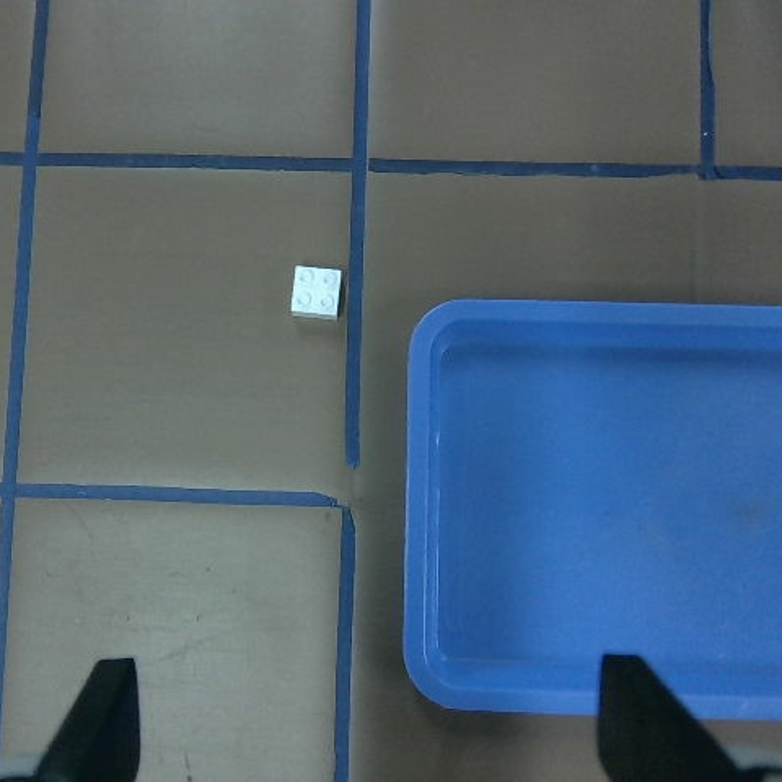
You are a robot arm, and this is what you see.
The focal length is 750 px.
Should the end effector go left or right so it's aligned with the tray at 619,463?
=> Right.
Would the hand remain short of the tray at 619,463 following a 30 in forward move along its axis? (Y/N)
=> N.
